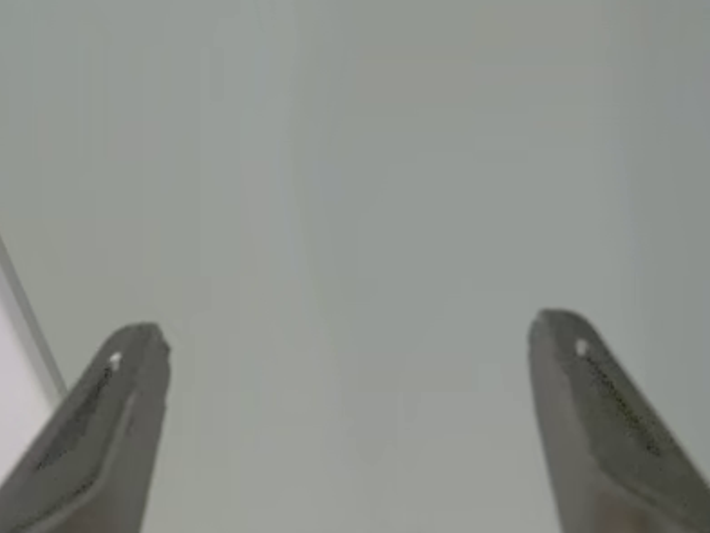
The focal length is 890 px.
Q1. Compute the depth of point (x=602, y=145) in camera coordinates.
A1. 35.3 centimeters

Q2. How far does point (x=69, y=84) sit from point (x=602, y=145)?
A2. 21.0 centimeters

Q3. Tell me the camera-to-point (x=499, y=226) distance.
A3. 37.3 centimeters

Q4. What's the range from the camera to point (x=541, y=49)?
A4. 32.7 centimeters

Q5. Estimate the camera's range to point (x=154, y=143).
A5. 34.1 centimeters

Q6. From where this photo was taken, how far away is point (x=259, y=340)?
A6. 40.3 centimeters

